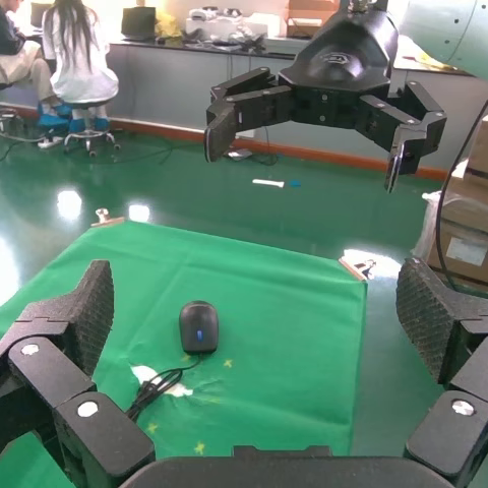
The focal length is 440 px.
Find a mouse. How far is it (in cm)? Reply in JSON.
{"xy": [197, 326], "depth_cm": 67.1}
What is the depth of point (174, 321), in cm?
73.5
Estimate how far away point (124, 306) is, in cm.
76.3
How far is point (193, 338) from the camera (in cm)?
66.7
